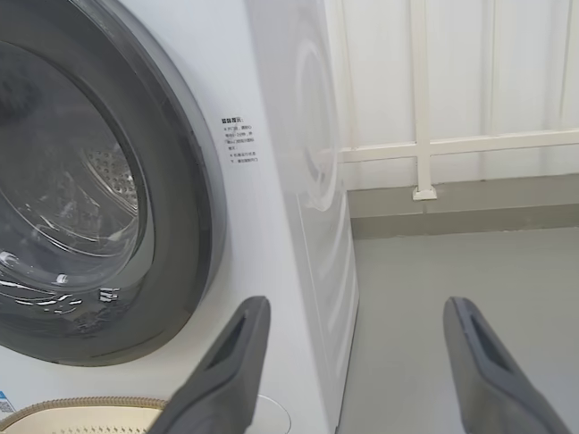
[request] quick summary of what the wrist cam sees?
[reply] A white front-loading washing machine with a dark round door stands on a grey floor beside a white railing, with part of a woven-looking basket at the bottom left and two grey gripper fingers in front.
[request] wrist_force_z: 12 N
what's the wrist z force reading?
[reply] 12 N
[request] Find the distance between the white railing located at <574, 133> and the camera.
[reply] about 1.019 m
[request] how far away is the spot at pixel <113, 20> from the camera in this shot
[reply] about 0.394 m
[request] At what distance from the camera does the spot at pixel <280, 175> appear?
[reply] about 0.457 m
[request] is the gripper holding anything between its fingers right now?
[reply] No, there's nothing between the fingers.
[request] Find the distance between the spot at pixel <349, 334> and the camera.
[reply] about 0.753 m
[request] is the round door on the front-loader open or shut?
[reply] Shut
